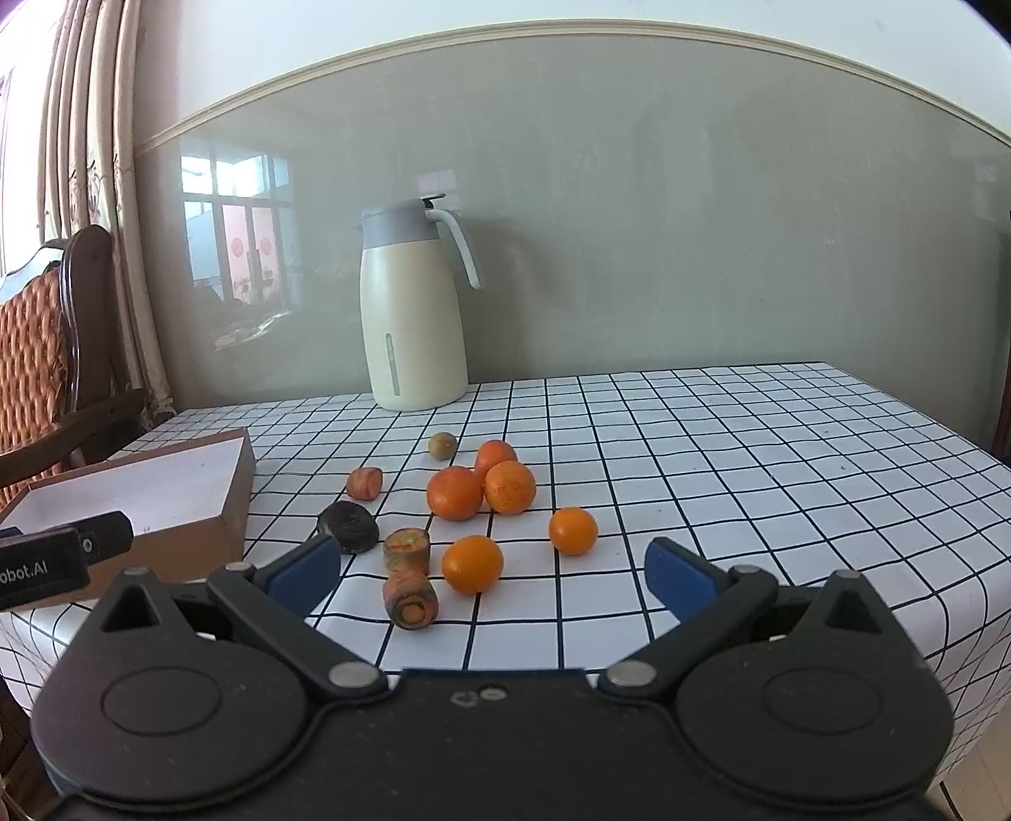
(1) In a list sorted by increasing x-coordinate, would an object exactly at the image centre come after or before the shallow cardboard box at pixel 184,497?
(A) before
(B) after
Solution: (B)
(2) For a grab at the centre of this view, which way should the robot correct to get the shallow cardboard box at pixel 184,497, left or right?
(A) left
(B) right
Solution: (A)
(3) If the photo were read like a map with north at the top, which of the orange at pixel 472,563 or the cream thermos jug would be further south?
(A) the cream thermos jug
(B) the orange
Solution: (B)
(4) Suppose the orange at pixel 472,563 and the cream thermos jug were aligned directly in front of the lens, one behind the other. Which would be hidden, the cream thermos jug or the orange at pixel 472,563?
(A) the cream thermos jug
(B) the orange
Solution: (A)
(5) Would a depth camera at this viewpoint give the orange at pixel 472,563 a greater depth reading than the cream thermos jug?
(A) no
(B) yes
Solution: (A)
